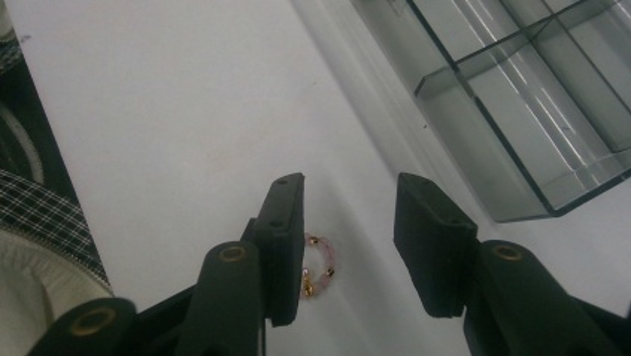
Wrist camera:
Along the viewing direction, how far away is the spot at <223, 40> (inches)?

roughly 6.2 inches

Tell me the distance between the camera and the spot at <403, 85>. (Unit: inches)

roughly 5.9 inches

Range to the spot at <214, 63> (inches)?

roughly 6.0 inches

